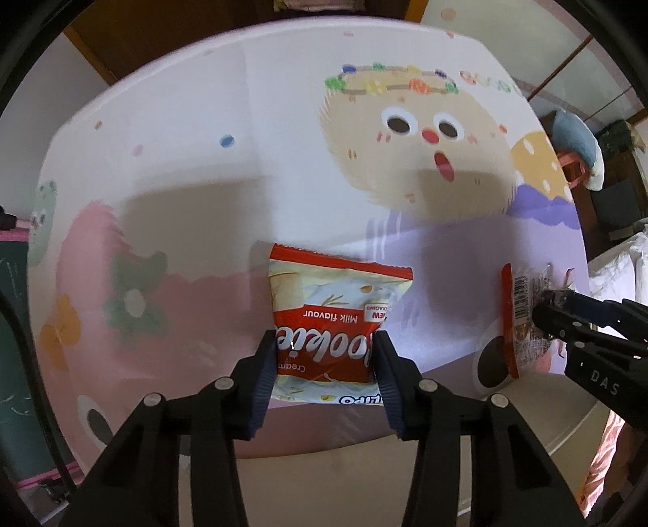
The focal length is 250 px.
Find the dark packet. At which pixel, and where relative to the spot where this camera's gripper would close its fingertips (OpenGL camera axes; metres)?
(521, 308), offset (0.149, 0.009, -0.012)

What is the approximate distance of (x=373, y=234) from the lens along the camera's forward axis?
14.5 centimetres

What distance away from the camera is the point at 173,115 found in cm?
15.0

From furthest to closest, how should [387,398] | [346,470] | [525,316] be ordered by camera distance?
[525,316]
[346,470]
[387,398]

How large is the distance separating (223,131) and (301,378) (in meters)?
0.169

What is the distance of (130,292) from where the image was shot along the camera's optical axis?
13.8 centimetres

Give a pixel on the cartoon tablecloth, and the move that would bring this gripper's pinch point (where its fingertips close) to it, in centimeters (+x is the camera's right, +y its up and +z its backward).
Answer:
[243, 162], offset (-5.2, 10.9, -1.7)

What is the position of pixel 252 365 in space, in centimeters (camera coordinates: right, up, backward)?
(-2.6, -3.4, -8.7)

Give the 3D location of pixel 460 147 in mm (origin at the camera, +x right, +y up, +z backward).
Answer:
(107, 99, -153)

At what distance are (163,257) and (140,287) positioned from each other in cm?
2.9

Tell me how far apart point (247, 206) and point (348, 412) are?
140 mm

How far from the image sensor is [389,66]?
15.9cm

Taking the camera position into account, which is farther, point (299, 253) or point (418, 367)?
point (418, 367)

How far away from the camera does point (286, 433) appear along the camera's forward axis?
0.434 feet

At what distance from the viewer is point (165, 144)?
0.148 meters

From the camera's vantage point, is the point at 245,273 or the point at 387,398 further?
the point at 245,273

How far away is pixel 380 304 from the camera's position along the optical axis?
0.352ft

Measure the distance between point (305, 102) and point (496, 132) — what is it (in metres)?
0.170

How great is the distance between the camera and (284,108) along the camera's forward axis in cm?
15.2
